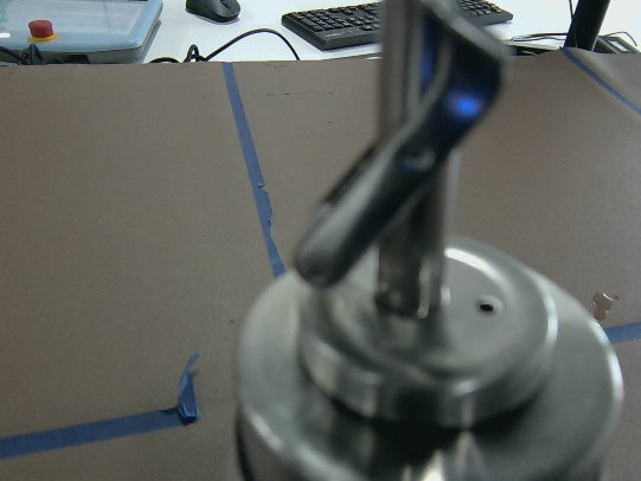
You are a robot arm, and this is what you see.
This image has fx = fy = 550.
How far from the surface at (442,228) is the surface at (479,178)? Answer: Roughly 32.1cm
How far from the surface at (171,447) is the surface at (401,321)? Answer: Roughly 15.6cm
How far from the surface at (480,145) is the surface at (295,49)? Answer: Roughly 49.3cm
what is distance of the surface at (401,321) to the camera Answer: Roughly 13.0cm
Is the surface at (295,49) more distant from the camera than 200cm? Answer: Nope
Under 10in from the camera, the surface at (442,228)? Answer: Yep
